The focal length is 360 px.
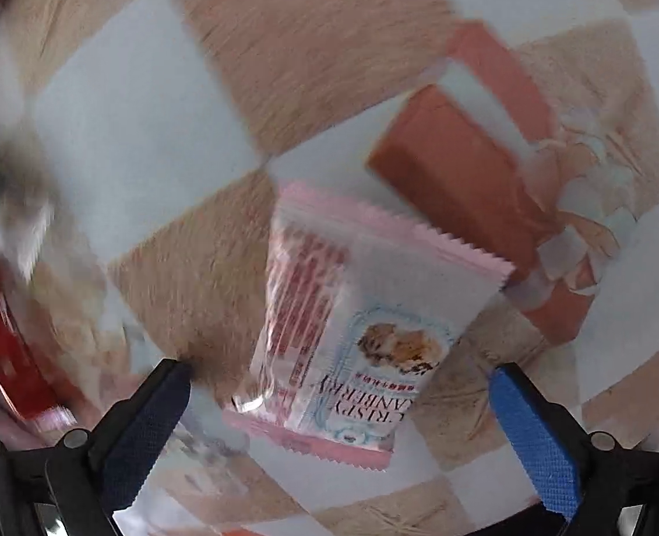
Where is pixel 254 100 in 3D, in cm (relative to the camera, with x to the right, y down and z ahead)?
(-2.0, -4.4, 8.6)

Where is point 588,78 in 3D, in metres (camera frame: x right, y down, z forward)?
(0.078, -0.056, 0.074)

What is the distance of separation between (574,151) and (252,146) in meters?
0.09

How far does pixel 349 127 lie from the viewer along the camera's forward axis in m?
0.09

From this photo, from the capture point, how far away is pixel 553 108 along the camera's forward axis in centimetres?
7.9

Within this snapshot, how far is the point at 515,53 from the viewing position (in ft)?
0.24

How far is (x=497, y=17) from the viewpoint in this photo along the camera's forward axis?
2.78 inches

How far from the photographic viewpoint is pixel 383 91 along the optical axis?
0.08 metres

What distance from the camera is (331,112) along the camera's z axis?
8.7 centimetres

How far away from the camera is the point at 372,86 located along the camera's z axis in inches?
3.27

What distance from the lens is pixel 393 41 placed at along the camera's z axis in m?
0.08

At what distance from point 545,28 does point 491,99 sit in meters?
0.03

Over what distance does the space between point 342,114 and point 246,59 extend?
0.100ft

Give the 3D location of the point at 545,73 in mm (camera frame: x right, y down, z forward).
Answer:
(61, -54, 76)

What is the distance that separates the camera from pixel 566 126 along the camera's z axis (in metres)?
0.08
